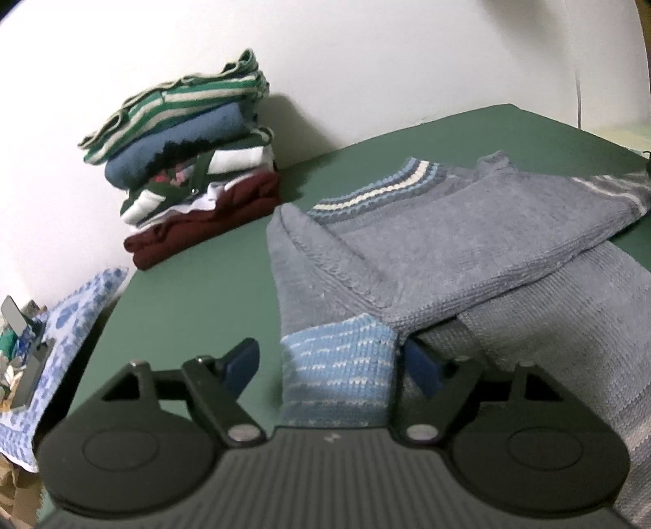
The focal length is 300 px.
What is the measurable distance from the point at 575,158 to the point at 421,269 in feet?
1.011

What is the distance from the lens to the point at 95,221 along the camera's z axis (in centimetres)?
50.7

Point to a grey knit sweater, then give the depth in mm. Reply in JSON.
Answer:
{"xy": [427, 244], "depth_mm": 187}

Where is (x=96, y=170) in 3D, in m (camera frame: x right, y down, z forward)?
(-0.488, -0.201, 0.453)

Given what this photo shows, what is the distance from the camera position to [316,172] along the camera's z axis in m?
0.470

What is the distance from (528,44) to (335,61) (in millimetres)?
473

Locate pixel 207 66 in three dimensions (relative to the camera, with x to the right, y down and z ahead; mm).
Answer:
(-225, -359, 415)

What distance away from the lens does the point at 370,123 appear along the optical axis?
531 mm

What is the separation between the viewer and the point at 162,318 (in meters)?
0.274

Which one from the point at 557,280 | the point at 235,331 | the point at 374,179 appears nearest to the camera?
the point at 557,280

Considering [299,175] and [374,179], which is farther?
[299,175]

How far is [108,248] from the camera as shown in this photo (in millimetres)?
547

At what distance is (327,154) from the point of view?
21.11 inches

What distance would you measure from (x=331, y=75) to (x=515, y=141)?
0.334 meters

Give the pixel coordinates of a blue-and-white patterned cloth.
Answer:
(73,318)

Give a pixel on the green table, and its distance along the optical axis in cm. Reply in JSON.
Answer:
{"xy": [195, 285], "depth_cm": 30.4}

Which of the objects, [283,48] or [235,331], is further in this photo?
[283,48]

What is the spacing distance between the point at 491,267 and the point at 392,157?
31.5 cm

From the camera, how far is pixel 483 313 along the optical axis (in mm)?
147

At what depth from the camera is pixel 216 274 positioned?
30.7cm
